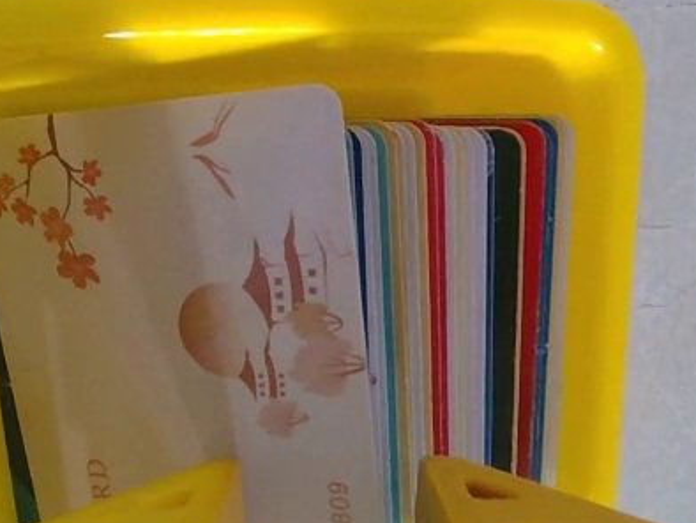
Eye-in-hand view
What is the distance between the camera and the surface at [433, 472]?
8.5 cm.
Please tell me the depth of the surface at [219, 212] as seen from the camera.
8.4 cm.
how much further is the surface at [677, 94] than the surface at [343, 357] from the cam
5.5 cm.
